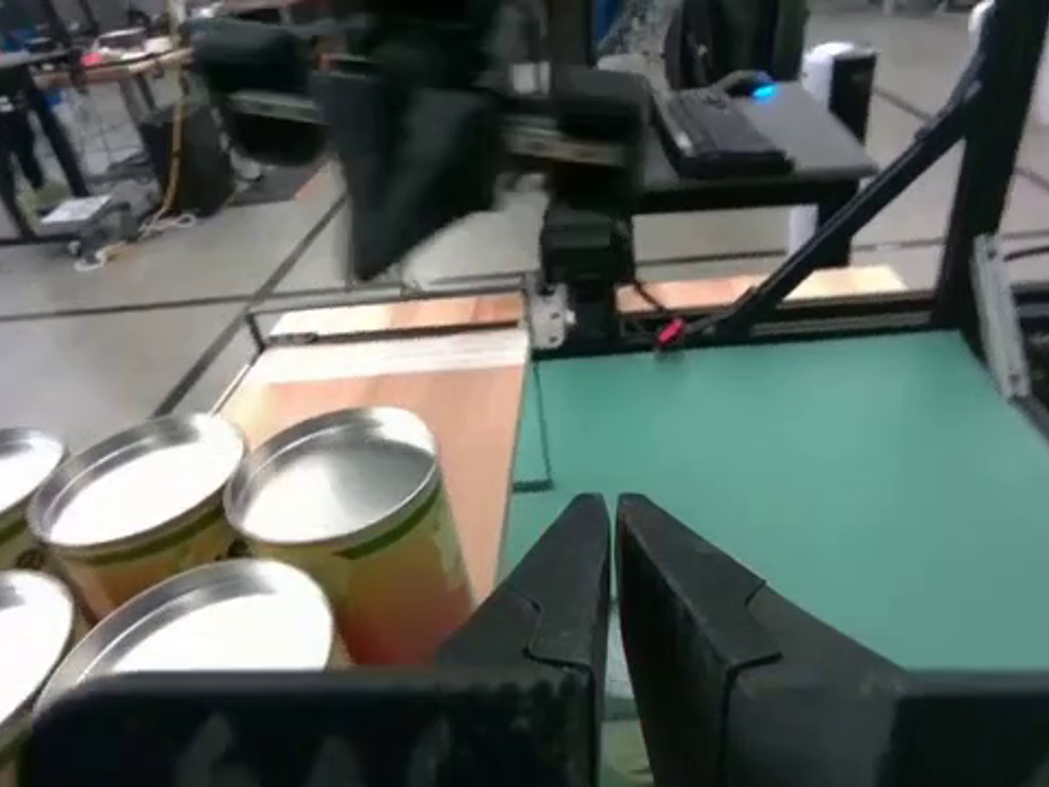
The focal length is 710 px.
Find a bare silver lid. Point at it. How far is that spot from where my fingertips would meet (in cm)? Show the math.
Where the fingertips would meet: at (612, 523), depth: about 11.0 cm
Bare silver lid: at (337, 477), depth: about 22.4 cm
Ahead = object depth - fingertip depth = 22.4 - 11.0 = 11.4 cm
Right of the fingertips: about -7.6 cm
Down from the fingertips: about 0.5 cm
Distance = sqrt(ahead^2 + right^2 + down^2) = sqrt(11.4^2 + (-7.6)^2 + 0.5^2) = 13.7 cm
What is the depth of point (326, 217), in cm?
381.5
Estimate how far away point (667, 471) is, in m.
0.583
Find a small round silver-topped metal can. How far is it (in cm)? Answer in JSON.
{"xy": [130, 525], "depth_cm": 21.1}
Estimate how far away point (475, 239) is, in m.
3.205
